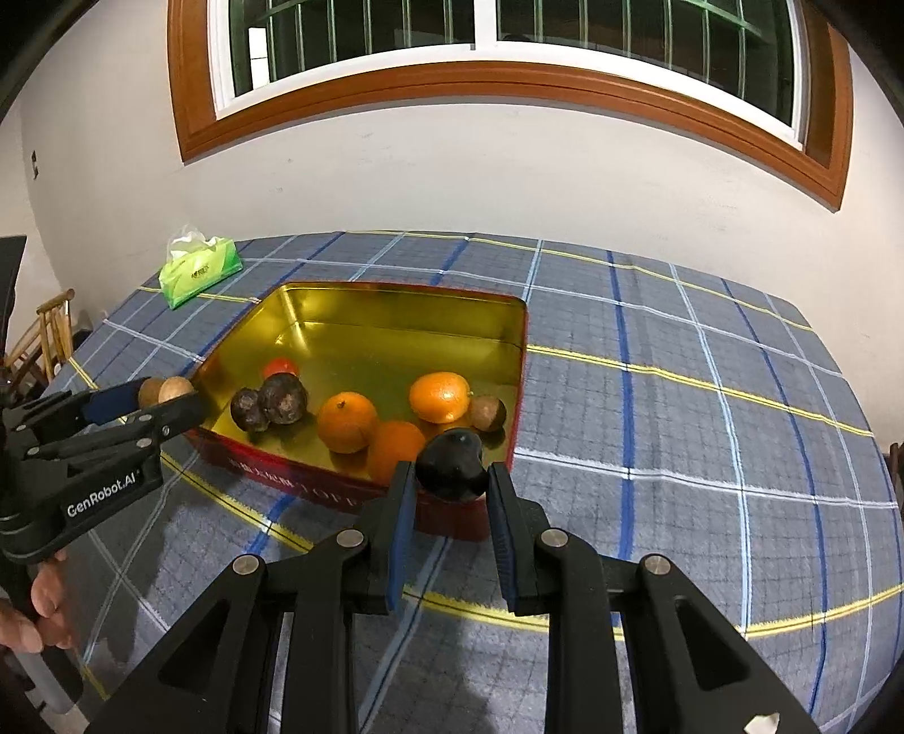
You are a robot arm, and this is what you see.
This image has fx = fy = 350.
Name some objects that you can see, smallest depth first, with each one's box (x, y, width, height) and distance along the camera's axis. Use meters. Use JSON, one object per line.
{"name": "orange fruit", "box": [366, 421, 60, 65], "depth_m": 0.186}
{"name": "orange fruit", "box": [317, 392, 62, 62], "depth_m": 0.207}
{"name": "orange fruit", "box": [409, 372, 61, 52], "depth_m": 0.221}
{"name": "red tomato", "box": [262, 357, 37, 22], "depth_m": 0.251}
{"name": "green tissue pack", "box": [159, 230, 84, 79], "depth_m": 0.388}

